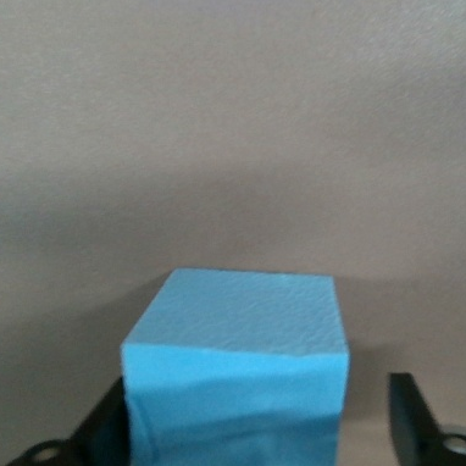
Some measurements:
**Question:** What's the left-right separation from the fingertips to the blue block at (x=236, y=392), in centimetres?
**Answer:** left 0.6 cm

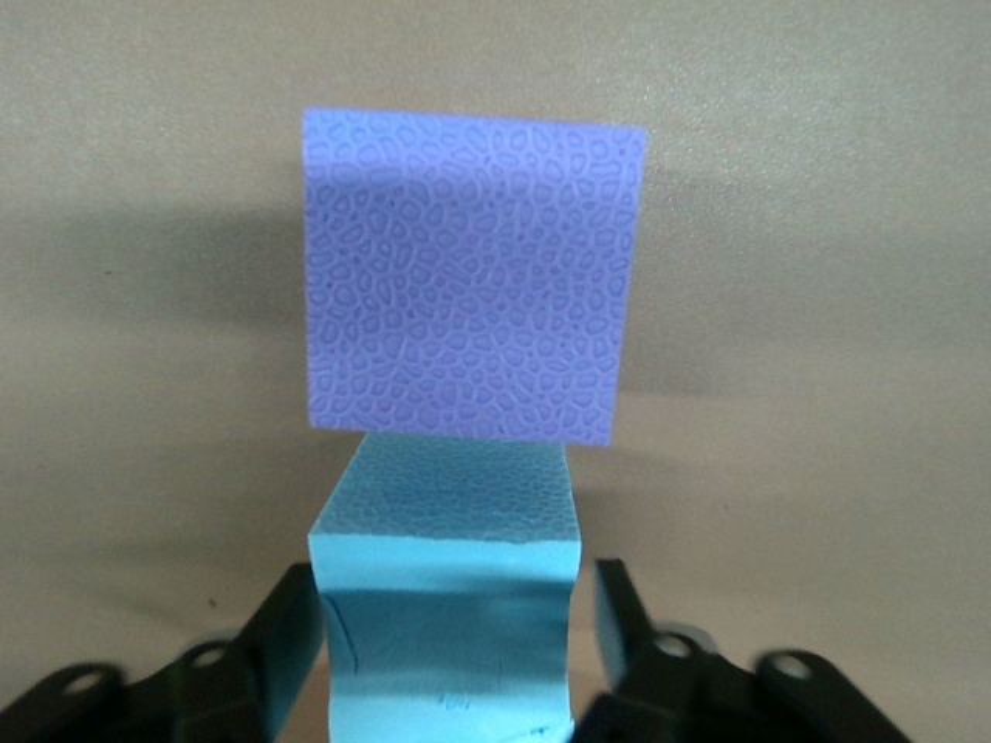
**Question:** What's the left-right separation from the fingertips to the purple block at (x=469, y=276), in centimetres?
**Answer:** right 0.5 cm

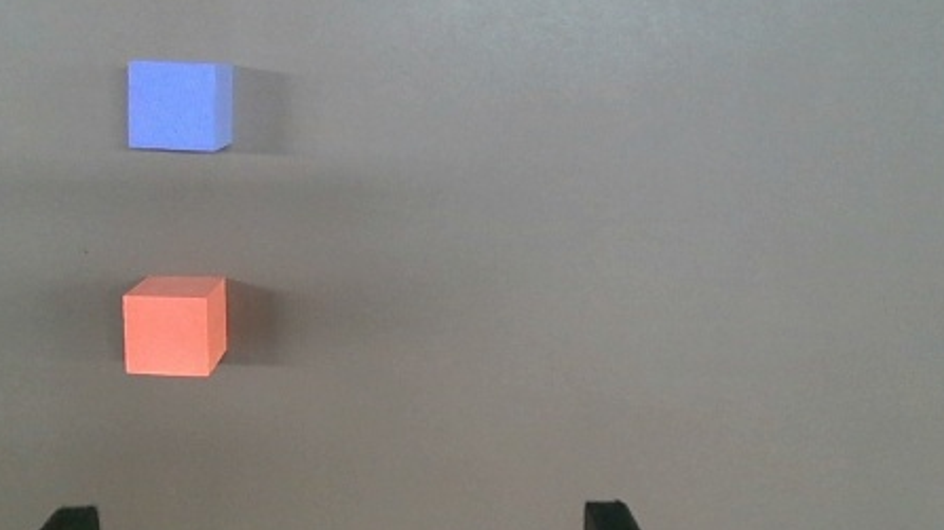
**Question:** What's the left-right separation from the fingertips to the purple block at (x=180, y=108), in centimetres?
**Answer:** left 13.5 cm

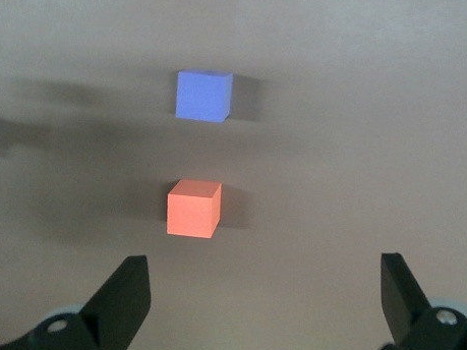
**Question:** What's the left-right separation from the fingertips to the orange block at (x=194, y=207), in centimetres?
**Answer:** left 11.8 cm

